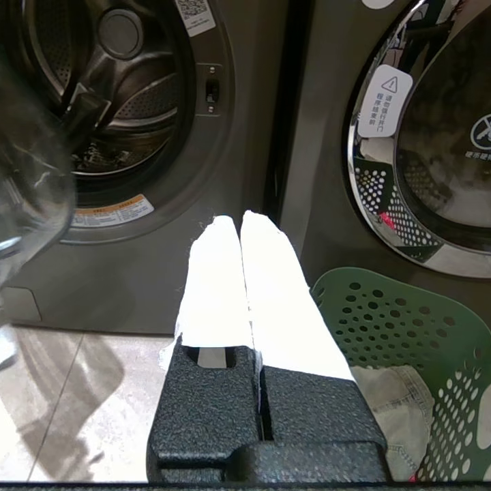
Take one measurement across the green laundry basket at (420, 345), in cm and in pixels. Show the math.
Physical size ≈ 31.9 cm
Edge pixels: (378, 274), (490, 463)
Apparent size = sqrt((490 - 378)^2 + (463 - 274)^2) = 220 px
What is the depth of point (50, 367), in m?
0.984
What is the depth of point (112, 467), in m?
0.823
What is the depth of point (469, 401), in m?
0.661
